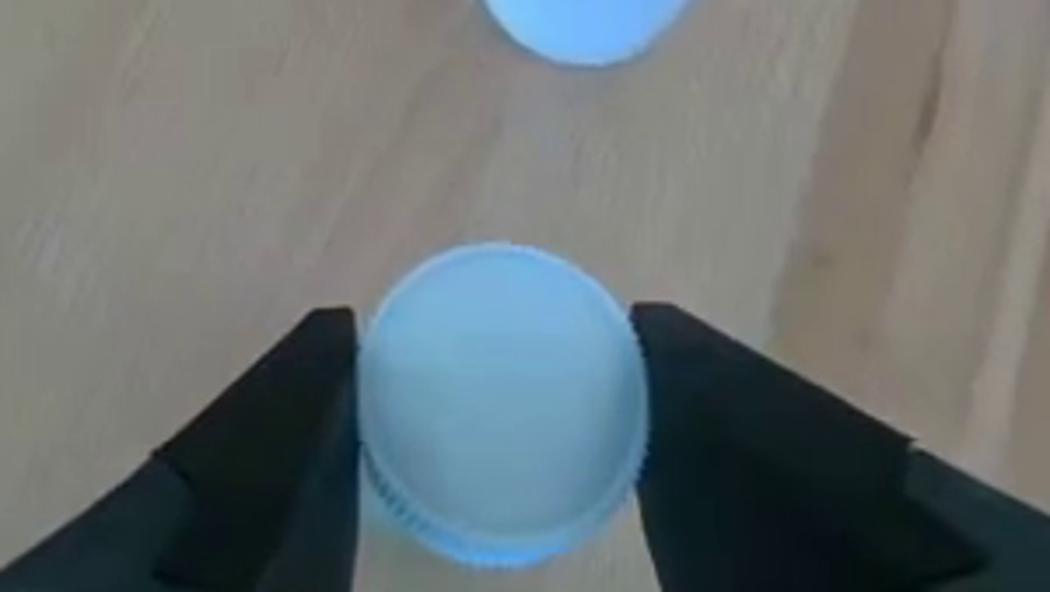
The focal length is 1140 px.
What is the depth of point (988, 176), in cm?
34.3
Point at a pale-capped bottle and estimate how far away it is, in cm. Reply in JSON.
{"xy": [498, 404], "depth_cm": 9.7}
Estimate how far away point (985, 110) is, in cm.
35.0
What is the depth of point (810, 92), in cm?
17.9
